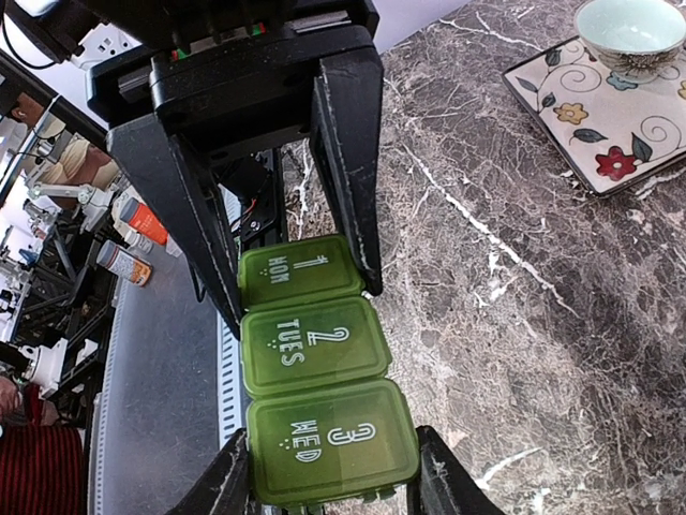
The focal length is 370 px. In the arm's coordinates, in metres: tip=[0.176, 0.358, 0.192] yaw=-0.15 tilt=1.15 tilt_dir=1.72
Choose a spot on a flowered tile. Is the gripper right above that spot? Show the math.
Flowered tile: pixel (617, 131)
Going straight down, the gripper lands at: (334, 444)
Offset right in the picture ≈ 0.195 m
Offset up in the picture ≈ 0.226 m
Picture right, in the arm's axes = (cos(yaw), sin(yaw)) = (cos(-0.15), sin(-0.15)) = (0.989, -0.149)
Picture up, in the arm's axes = (-sin(yaw), cos(yaw)) = (0.149, 0.989)
Move = offset right × picture right + offset up × picture up = 0.195 × (0.989, -0.149) + 0.226 × (0.149, 0.989) = (0.227, 0.194) m
Target = tip + move = (0.176, 0.358) + (0.227, 0.194) = (0.403, 0.552) m
Length of the move = √(0.227² + 0.194²) = 0.299 m
Lined up (within 0.02 m)? 0.299 ≥ 0.02, so no
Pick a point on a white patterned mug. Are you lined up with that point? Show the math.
White patterned mug: pixel (606, 24)
Going straight down, the gripper lands at: (334, 444)
Offset right in the picture ≈ 0.255 m
Offset up in the picture ≈ 0.330 m
Picture right, in the arm's axes = (cos(yaw), sin(yaw)) = (cos(-0.15), sin(-0.15)) = (0.989, -0.149)
Picture up, in the arm's axes = (-sin(yaw), cos(yaw)) = (0.149, 0.989)
Move = offset right × picture right + offset up × picture up = 0.255 × (0.989, -0.149) + 0.330 × (0.149, 0.989) = (0.301, 0.288) m
Target = tip + move = (0.176, 0.358) + (0.301, 0.288) = (0.477, 0.646) m
Length of the move = √(0.301² + 0.288²) = 0.417 m
Lined up (within 0.02 m)? 0.417 ≥ 0.02, so no
